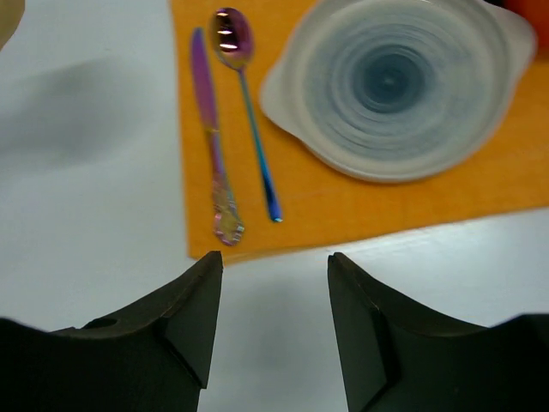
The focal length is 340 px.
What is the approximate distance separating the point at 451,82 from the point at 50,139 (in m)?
0.400

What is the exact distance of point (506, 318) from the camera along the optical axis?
0.257m

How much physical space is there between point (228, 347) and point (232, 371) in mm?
20

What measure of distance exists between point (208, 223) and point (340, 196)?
120mm

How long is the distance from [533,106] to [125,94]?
38.0 cm

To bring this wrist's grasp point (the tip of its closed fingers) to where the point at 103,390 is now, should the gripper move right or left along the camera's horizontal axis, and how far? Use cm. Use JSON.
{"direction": "left", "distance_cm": 2.6}

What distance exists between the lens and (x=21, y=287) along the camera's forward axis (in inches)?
13.13

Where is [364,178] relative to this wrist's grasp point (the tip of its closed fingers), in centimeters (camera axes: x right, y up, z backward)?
(7.1, 4.8, -12.7)

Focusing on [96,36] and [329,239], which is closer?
[329,239]

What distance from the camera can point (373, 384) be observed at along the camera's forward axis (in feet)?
0.261

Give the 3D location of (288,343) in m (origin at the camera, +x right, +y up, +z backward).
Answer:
(0.007, -0.112, -0.281)

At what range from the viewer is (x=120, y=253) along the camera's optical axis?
0.321 meters

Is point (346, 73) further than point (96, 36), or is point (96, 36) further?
point (96, 36)

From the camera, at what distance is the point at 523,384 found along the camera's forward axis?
0.120 feet

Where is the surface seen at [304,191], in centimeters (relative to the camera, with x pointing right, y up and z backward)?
(2.0, 1.6, -29.7)

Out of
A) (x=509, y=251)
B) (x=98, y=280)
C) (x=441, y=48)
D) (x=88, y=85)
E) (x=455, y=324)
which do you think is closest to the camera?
(x=455, y=324)

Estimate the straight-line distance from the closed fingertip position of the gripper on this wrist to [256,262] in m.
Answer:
0.152

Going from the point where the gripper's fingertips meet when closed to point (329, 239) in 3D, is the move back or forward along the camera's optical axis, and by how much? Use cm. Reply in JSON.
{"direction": "forward", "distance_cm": 13.7}

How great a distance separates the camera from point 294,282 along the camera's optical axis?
28.9 centimetres

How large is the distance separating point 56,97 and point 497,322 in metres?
0.475

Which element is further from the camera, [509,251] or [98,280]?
[98,280]

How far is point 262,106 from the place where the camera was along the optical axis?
29.4 centimetres

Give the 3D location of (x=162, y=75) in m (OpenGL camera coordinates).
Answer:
(-0.122, 0.140, -0.347)

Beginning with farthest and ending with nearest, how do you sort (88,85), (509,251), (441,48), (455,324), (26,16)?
1. (26,16)
2. (88,85)
3. (441,48)
4. (509,251)
5. (455,324)

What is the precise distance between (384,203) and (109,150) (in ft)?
0.900

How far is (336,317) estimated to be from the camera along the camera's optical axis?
12.7cm

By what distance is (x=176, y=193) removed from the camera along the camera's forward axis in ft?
1.054
